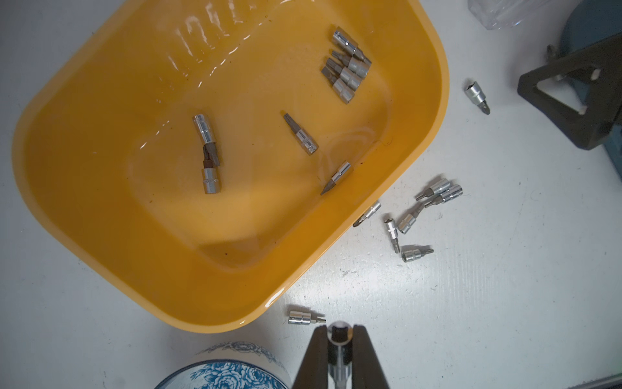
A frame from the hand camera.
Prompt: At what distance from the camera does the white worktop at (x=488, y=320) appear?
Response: 25.3 cm

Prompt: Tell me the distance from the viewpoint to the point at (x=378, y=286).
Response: 22.9 cm

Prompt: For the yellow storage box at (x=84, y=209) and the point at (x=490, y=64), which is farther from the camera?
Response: The point at (x=490, y=64)

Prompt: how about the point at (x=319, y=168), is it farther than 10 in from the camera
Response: No

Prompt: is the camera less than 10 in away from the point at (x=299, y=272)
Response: Yes

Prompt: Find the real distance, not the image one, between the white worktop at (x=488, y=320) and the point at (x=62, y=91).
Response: 40.8 cm

